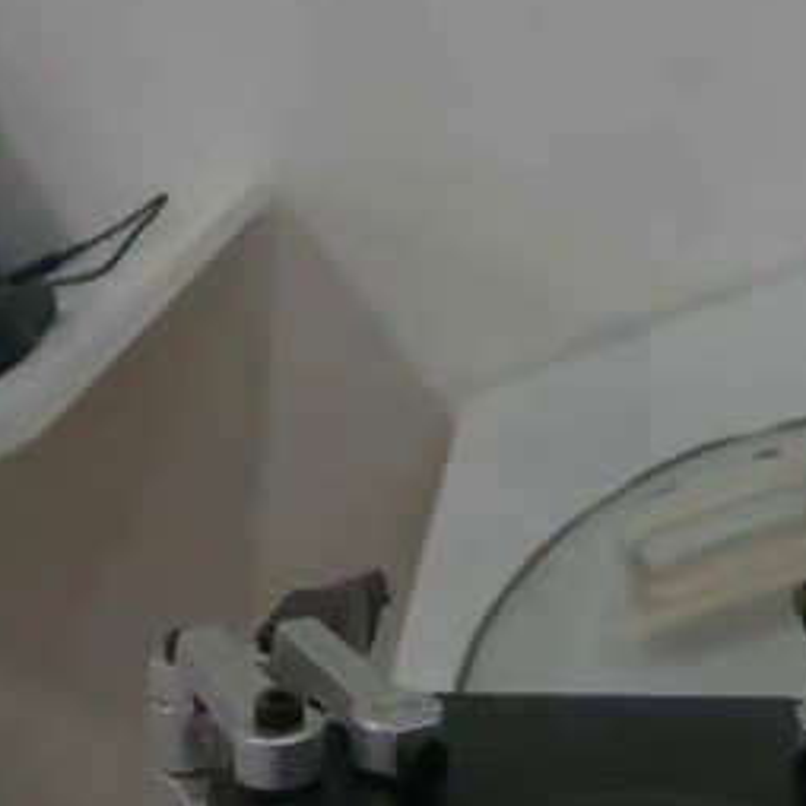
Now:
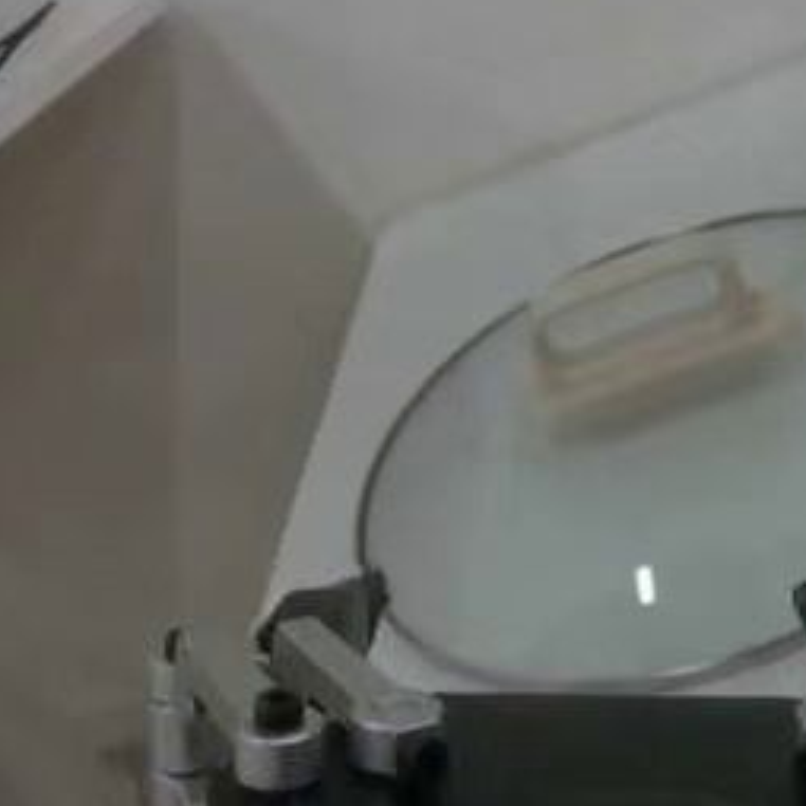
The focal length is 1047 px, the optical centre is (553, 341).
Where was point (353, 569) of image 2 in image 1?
hidden
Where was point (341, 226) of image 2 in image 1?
[423, 400]
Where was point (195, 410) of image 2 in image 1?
[274, 573]
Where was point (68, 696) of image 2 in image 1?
out of view
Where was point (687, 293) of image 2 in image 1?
[778, 515]
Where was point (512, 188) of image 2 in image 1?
[591, 369]
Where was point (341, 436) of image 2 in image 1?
[431, 630]
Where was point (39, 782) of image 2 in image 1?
out of view
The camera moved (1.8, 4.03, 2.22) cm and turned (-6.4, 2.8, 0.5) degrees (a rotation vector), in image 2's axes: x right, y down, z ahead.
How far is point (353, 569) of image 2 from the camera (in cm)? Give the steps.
Same point in image 1: hidden, so can't triangulate
Depth by eye ~ 42.1 cm
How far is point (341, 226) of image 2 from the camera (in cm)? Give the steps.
Same point in image 1: (423, 400)
Lens distortion: small
Without the rotation = (423, 400) rotated by (6.4, -2.8, -0.5) degrees = (371, 284)
Disparity in y = 284 - 226 = 58 px
Pixels from centre = 284 - 341 = -57 px
Depth = (focal length * move down - pixels from centre * move ahead) / disparity = (1047 * 4.03 - (-57) * 2.22) / 58 = (4219.41 - (-126.54)) / 58 = 4345.95 / 58 = 74.9 cm
